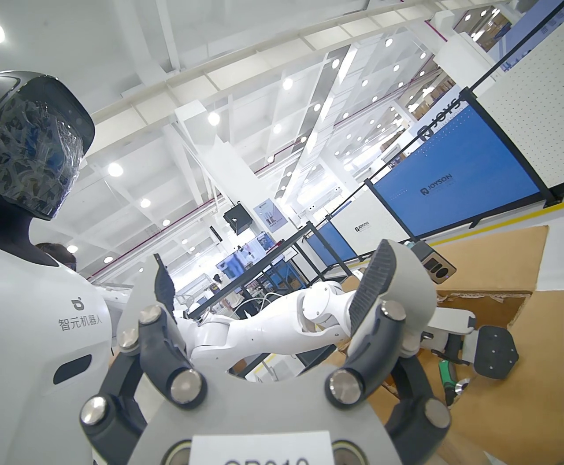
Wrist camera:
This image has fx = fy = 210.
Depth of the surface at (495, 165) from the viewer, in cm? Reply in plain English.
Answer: It's roughly 171 cm from the lens.
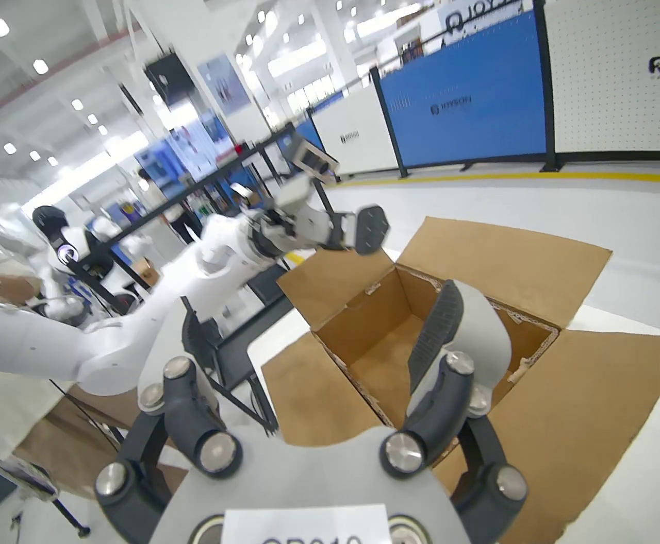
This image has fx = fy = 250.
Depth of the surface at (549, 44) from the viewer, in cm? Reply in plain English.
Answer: It's roughly 131 cm from the lens.
